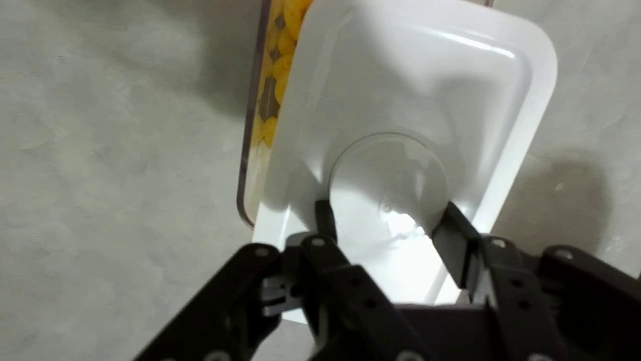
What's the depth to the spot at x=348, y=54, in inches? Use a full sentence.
From where the picture was taken, the spot at x=348, y=54 is about 6 inches away.
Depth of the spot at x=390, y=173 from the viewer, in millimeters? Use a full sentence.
The spot at x=390, y=173 lies at roughly 160 millimeters from the camera.
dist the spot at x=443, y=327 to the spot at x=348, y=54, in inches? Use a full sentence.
The segment joining the spot at x=443, y=327 and the spot at x=348, y=54 has a length of 4 inches.
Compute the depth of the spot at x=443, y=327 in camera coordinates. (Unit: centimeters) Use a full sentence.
The camera is separated from the spot at x=443, y=327 by 9 centimeters.
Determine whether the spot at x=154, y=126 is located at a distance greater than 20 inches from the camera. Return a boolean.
false
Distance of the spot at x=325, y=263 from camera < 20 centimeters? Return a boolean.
true
